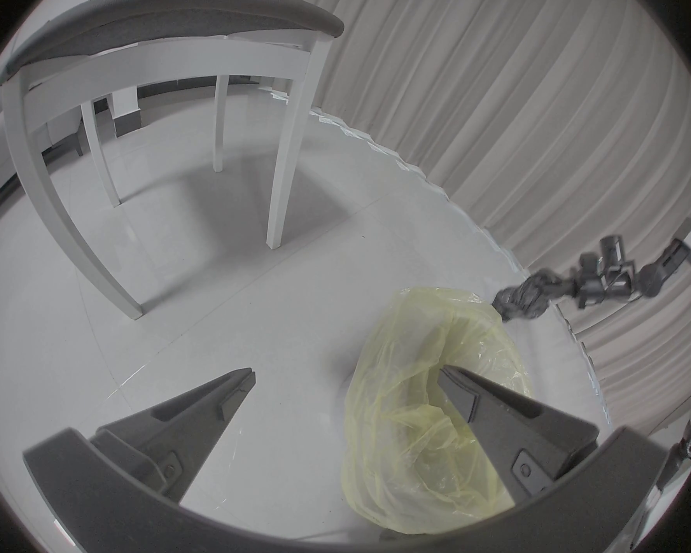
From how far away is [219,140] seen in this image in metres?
0.46

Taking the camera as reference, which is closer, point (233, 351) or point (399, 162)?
point (233, 351)

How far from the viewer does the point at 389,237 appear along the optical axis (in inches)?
25.86

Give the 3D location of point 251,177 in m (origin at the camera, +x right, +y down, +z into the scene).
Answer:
(-0.308, -0.326, 0.578)

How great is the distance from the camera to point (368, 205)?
718 mm

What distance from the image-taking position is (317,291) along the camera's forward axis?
0.45 metres

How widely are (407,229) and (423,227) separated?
10.6 centimetres

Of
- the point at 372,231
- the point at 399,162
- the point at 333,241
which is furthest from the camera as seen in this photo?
the point at 399,162

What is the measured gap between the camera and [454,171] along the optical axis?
40.03 inches

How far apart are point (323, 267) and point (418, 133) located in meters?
1.07

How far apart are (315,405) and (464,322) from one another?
0.928ft

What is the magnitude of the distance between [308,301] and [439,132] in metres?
1.20

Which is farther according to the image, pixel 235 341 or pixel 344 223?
pixel 344 223

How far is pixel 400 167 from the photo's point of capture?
1.09m

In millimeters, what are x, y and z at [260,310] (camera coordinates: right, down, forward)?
(-169, 68, 378)

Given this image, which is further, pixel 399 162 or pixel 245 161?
pixel 399 162

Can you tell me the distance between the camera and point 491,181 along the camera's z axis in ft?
3.00

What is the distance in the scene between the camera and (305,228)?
541 millimetres

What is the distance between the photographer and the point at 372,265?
55.9 cm

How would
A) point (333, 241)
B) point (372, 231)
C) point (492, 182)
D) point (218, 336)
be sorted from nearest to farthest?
point (218, 336) < point (333, 241) < point (372, 231) < point (492, 182)

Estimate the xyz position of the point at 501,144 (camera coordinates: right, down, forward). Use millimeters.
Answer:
(808, -669, 752)

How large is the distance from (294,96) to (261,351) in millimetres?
417

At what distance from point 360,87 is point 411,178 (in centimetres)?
69.8
